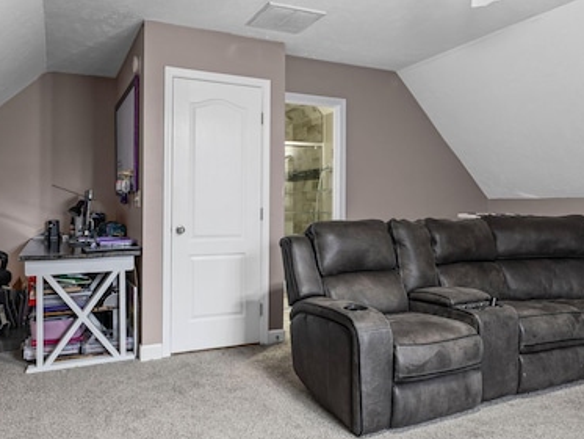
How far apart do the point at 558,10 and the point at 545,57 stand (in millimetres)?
428

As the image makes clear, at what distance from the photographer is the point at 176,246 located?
12.5 feet

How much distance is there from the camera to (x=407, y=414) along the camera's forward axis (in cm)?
244

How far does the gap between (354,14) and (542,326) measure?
2.49 meters

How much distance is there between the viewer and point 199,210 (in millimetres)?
3886

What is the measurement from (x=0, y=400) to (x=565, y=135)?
184 inches

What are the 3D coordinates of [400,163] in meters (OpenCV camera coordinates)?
(1.13, -0.57, 5.25)

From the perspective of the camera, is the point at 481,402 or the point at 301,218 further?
the point at 301,218

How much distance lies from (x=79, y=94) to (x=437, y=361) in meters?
4.39

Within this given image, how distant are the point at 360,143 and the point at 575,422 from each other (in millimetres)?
3218

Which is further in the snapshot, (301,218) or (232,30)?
(301,218)

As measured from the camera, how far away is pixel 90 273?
12.1ft

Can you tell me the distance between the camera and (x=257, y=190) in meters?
4.10

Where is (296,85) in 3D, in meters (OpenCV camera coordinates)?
(0.05, -1.24, 4.77)

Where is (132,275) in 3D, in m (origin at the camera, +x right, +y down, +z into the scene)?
(-1.24, 0.44, 3.92)

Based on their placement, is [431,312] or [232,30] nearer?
[431,312]

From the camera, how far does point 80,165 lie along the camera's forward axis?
516 cm

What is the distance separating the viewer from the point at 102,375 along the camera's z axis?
3.32 meters

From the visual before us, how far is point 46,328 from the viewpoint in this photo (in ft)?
11.7

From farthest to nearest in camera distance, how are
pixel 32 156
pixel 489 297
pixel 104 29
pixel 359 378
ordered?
pixel 32 156
pixel 104 29
pixel 489 297
pixel 359 378

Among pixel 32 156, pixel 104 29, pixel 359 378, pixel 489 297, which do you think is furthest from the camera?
pixel 32 156

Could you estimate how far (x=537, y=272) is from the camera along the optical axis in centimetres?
373

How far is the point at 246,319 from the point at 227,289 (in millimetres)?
291
